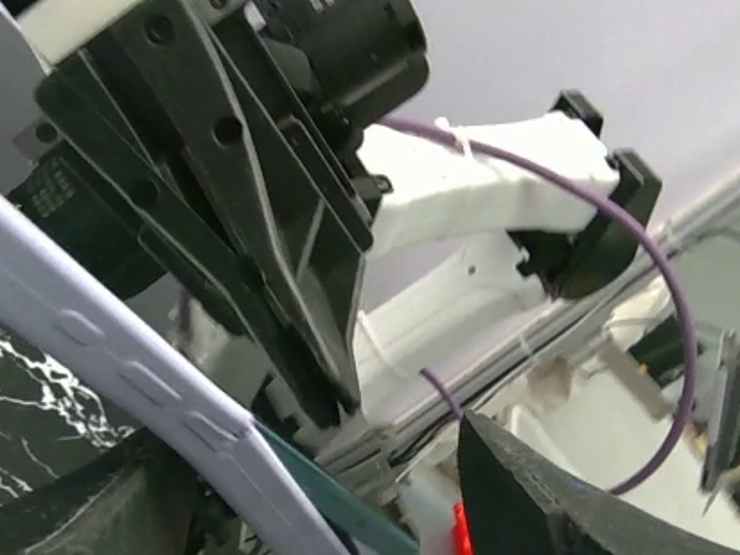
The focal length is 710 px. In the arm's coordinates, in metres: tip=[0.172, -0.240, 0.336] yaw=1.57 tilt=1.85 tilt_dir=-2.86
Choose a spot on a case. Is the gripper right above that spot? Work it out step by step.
Case: pixel (45, 281)
Spot straight below the gripper: below the image
Offset right in the image ≈ -0.060 m
Offset up in the image ≈ -0.047 m, after correcting for the viewing angle (in raw pixels, the point is above the landing spot)
Image right, in the arm's axes = (cos(yaw), sin(yaw)) = (cos(1.57), sin(1.57)) = (0.001, 1.000)
Image up, in the arm's axes = (-sin(yaw), cos(yaw)) = (-1.000, 0.001)
Move = offset right · image right + offset up · image up = -0.060 · (0.001, 1.000) + (-0.047) · (-1.000, 0.001) = (0.047, -0.060) m
Goal = tip + move = (0.172, -0.240) + (0.047, -0.060) = (0.219, -0.300) m
Distance to move = √(0.047² + (-0.060)²) = 0.076 m
Lined up (within 0.02 m)? 0.076 ≥ 0.02, so no
